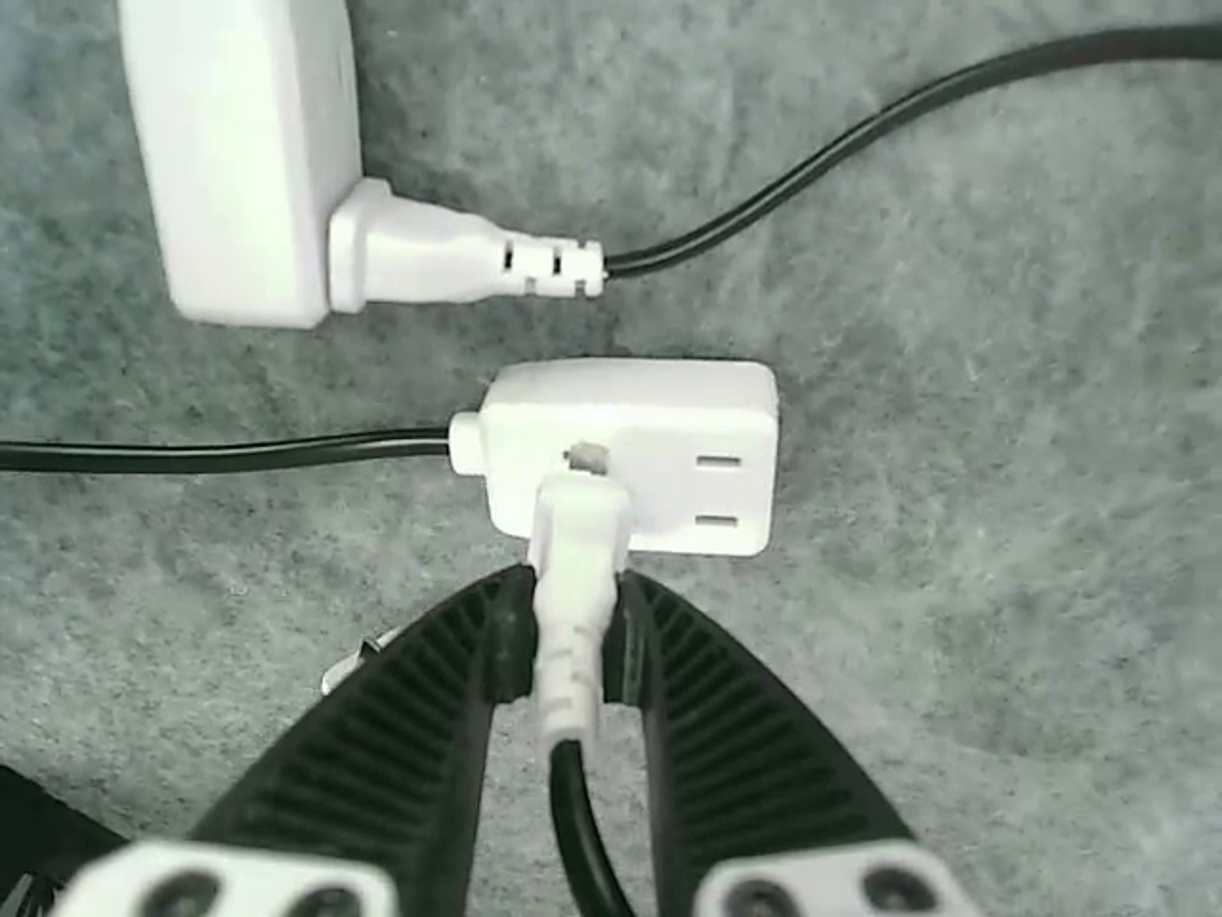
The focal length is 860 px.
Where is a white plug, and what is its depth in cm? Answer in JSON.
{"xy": [575, 554], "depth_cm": 12.8}
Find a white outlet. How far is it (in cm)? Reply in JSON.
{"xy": [659, 449], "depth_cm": 13.9}
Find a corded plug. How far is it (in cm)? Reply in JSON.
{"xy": [430, 258], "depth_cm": 12.3}
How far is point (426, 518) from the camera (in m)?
0.174
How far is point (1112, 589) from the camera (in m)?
0.170
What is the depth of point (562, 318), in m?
0.148
